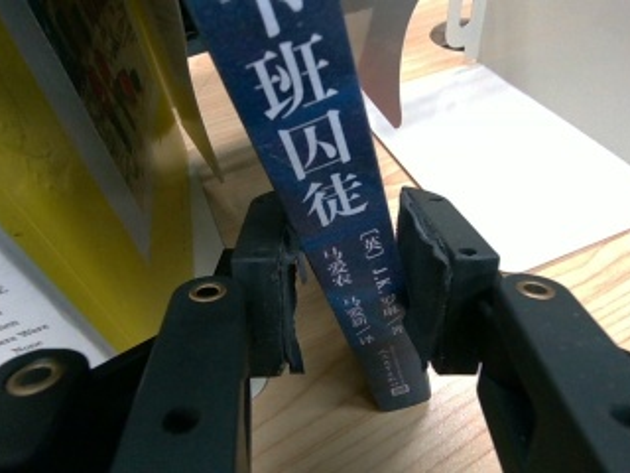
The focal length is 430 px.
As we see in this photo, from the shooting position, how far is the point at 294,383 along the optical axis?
0.13m

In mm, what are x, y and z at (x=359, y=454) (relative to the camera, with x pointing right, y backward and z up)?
(12, -118, -60)

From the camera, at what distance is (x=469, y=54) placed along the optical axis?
24.4cm

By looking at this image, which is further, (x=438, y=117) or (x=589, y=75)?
(x=438, y=117)

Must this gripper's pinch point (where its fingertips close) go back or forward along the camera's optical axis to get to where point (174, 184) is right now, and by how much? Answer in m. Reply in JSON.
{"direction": "forward", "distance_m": 0.055}

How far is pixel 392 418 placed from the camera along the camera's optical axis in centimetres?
12.3

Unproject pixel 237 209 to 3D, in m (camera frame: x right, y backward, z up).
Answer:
(-0.034, -0.187, 0.012)

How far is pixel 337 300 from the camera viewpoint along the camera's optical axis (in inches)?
3.06

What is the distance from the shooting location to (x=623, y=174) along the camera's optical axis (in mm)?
176

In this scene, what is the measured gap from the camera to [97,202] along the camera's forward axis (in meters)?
0.09

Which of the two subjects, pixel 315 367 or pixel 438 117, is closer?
pixel 315 367

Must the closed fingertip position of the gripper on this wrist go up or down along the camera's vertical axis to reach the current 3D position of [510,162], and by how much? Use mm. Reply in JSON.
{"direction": "up", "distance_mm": 39}

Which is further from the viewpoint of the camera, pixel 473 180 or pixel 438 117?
pixel 438 117

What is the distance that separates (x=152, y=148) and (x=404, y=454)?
124 millimetres

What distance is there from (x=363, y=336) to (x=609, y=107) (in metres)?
0.16

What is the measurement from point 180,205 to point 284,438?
0.10 meters

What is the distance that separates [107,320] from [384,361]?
5.9 centimetres

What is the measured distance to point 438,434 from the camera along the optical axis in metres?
0.12

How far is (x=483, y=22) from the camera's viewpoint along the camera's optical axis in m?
0.23

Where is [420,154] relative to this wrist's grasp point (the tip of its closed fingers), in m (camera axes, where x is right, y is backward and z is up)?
(0.038, -0.084, 0.044)

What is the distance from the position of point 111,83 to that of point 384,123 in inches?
5.30

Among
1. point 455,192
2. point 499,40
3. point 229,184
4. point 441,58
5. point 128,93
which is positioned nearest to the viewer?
point 128,93

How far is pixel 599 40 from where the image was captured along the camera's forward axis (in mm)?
172

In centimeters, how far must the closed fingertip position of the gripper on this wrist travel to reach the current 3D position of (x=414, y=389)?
4.0

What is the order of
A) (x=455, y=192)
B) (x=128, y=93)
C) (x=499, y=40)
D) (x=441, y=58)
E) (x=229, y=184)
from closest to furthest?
(x=128, y=93), (x=455, y=192), (x=229, y=184), (x=499, y=40), (x=441, y=58)

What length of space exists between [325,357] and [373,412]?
22 mm

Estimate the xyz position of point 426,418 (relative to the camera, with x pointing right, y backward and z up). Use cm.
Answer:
(3.2, -12.2, -5.2)
